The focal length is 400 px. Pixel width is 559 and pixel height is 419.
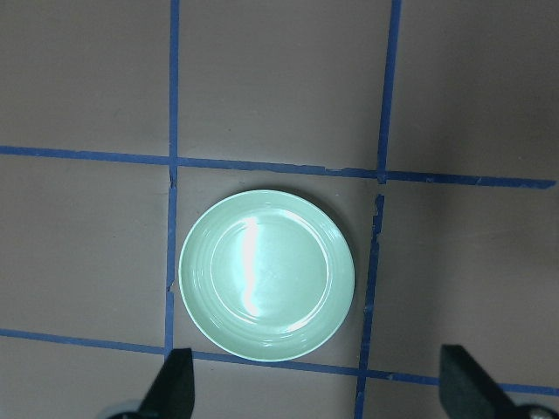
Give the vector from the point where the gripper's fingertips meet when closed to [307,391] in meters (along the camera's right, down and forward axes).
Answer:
(0.018, 0.170, 0.344)

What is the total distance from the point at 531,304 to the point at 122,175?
1.645 feet

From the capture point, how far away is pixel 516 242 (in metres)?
0.454

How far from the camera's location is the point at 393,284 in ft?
1.555

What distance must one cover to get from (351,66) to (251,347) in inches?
13.65

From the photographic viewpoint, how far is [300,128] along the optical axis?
0.458 metres

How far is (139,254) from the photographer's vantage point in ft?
1.635

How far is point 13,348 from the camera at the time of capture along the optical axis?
1.756ft

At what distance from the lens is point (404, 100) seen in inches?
17.44

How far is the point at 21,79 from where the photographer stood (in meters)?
0.480

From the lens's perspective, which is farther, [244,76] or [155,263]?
[155,263]

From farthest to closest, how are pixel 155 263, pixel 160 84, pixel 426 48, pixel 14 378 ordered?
1. pixel 14 378
2. pixel 155 263
3. pixel 160 84
4. pixel 426 48

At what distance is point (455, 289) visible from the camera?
0.468m

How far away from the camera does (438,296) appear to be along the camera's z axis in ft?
1.546

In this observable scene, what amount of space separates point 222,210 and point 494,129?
1.034ft

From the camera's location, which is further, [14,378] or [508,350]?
[14,378]

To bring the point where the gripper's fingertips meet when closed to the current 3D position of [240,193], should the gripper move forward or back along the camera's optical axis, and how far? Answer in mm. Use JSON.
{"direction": "forward", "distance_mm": 303}

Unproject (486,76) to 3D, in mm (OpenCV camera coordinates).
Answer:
(218, -142, 432)

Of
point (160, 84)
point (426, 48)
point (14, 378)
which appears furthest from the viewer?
point (14, 378)

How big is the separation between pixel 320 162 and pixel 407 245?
139 mm

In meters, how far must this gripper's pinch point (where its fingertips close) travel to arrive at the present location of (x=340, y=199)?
0.317

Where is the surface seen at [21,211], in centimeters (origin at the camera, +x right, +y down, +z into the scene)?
(-32.8, 0.4, 50.5)

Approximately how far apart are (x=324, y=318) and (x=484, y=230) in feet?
0.683

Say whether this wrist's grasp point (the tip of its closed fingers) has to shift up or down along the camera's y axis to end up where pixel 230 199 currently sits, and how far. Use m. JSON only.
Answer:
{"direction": "up", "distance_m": 0.069}

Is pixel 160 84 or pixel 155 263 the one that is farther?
pixel 155 263

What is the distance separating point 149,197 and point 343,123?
245mm

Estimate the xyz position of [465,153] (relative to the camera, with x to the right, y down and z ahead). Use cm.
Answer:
(20.1, -6.1, 44.5)
